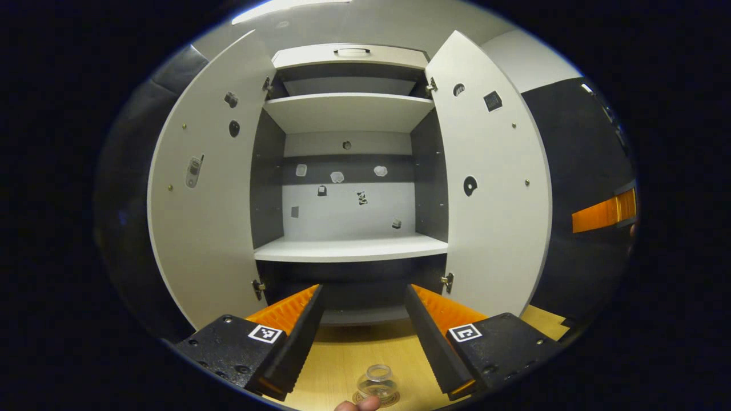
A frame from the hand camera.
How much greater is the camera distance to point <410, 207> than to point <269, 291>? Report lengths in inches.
11 inches
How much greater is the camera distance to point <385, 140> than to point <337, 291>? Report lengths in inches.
6 inches
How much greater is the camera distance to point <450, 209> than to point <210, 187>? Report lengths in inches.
7 inches
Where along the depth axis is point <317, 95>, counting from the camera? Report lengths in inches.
15 inches
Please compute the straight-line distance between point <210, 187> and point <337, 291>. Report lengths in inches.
19 inches
